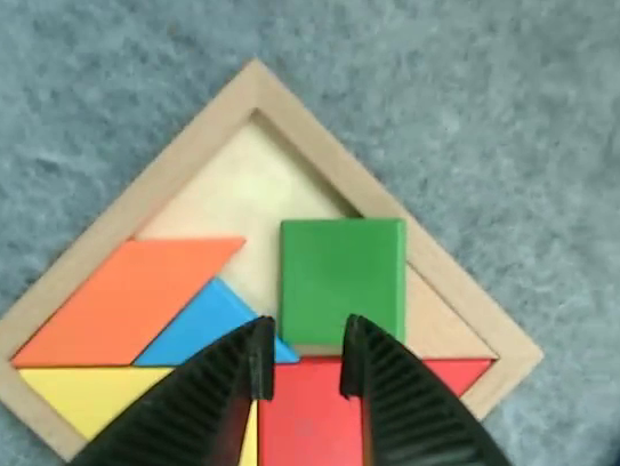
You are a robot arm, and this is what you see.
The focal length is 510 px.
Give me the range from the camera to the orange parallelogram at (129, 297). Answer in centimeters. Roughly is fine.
The camera is 15 cm from the orange parallelogram at (129, 297).

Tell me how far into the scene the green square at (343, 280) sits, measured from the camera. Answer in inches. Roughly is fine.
It's roughly 6 in from the lens.

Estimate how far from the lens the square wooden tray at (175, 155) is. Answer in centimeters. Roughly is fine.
Around 15 cm.

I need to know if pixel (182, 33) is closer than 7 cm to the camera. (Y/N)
N

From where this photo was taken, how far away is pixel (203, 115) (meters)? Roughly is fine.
Pixel (203, 115) sits about 0.15 m away.

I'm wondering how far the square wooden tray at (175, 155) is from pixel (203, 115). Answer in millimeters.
The distance is about 14 mm.

